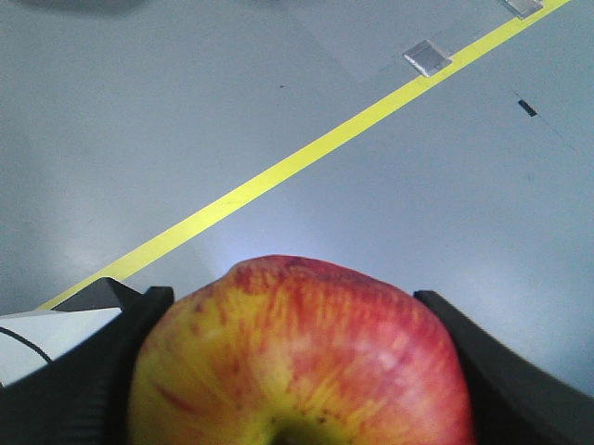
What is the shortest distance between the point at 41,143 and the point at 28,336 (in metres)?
0.745

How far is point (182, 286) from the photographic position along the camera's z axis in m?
1.111

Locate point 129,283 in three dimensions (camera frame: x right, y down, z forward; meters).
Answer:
(-0.401, 0.188, 1.105)

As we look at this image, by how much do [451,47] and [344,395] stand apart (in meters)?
1.577

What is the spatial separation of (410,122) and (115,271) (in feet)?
2.961

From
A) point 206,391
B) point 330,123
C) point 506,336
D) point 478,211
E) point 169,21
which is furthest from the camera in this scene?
point 169,21

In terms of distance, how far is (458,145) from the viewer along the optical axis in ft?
4.339

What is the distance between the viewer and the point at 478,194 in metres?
1.257

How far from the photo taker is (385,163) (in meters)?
1.284

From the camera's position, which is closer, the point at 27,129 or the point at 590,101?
the point at 27,129

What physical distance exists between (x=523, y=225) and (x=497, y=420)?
1278 millimetres

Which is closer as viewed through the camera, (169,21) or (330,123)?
(330,123)

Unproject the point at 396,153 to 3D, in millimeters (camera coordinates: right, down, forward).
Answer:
(285, -147, 1300)

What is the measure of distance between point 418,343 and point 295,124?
4.145 feet

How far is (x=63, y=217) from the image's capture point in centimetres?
116.8

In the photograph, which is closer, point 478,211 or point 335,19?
point 478,211

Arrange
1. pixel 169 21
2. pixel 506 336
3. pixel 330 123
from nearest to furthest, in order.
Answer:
pixel 506 336 → pixel 330 123 → pixel 169 21

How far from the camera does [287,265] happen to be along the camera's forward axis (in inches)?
4.21

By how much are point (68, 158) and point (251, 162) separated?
488mm

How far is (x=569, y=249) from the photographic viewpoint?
120.1 centimetres

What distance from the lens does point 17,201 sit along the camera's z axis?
3.867ft

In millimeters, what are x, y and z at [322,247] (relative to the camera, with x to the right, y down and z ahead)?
(67, 110, 1171)

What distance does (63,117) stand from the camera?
1293 mm
